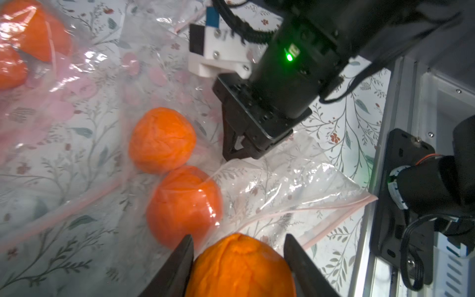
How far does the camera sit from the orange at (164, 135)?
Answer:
about 16.3 centimetres
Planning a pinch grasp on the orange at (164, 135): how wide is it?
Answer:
about 6.0 centimetres
